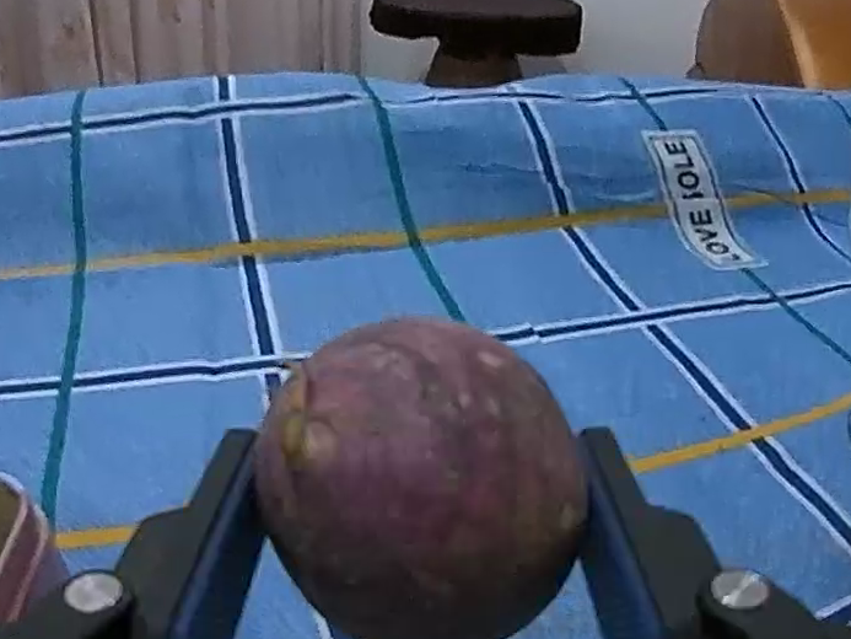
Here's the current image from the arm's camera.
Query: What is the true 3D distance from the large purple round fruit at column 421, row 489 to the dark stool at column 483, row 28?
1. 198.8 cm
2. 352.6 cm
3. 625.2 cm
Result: 1.
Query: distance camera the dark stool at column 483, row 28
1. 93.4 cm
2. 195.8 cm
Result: 2.
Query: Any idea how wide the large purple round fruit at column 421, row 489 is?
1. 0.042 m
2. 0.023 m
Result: 1.
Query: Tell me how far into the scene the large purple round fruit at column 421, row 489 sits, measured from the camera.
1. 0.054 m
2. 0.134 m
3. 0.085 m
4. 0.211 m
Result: 3.
